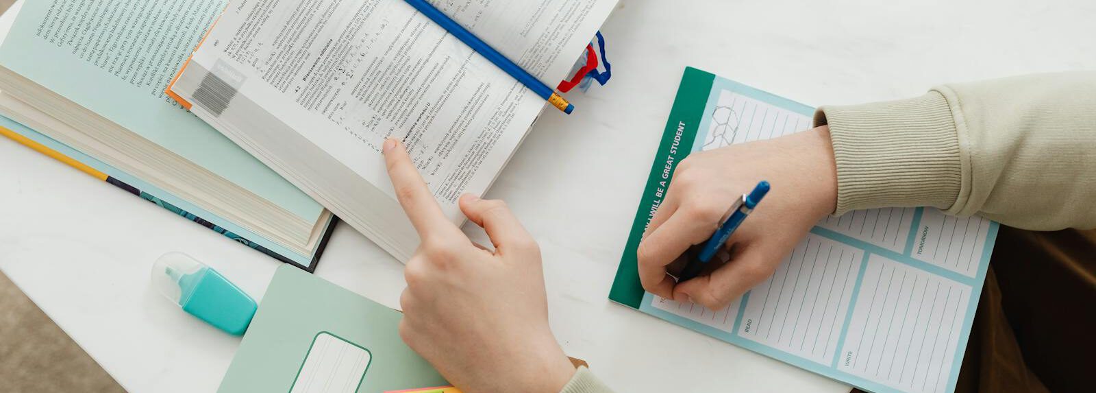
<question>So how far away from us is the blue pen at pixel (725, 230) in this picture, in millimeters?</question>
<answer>~424 mm</answer>
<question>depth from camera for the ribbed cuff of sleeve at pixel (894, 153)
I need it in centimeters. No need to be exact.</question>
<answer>~46 cm</answer>
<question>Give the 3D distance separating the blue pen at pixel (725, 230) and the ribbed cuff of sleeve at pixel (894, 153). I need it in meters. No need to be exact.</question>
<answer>~0.12 m</answer>
